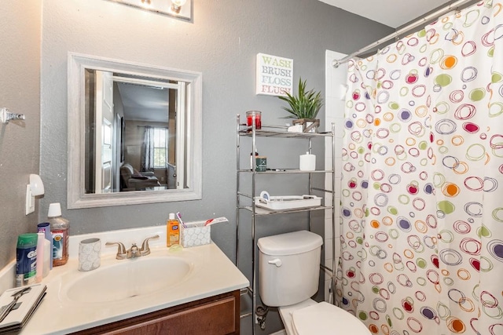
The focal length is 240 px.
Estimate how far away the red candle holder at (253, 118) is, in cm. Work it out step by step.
Opposite edges: (255, 110), (256, 129)
Actual size across the view ≈ 10.5 cm
Size in pixels = √((256 − 255)² + (129 − 110)²) = 19 px
Depth = focal length × actual size / size in pixels = 240 × 10.5 / 19 = 132.6 cm
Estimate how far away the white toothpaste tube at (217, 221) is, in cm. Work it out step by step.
Opposite edges: (204, 223), (227, 218)
Actual size across the view ≈ 12.4 cm
Size in pixels = √((227 − 204)² + (223 − 218)²) = 24 px
Depth = focal length × actual size / size in pixels = 240 × 12.4 / 24 = 124.0 cm
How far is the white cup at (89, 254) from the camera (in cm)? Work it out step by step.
Opposite edges: (89, 238), (89, 271)
Actual size across the view ≈ 13.6 cm
Size in pixels = 271 − 238 = 33 px
Depth = focal length × actual size / size in pixels = 240 × 13.6 / 33 = 98.9 cm
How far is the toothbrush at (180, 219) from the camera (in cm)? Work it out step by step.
Opposite edges: (176, 212), (184, 228)
Actual size across the view ≈ 9.4 cm
Size in pixels = √((184 − 176)² + (228 − 212)²) = 18 px
Depth = focal length × actual size / size in pixels = 240 × 9.4 / 18 = 125.3 cm
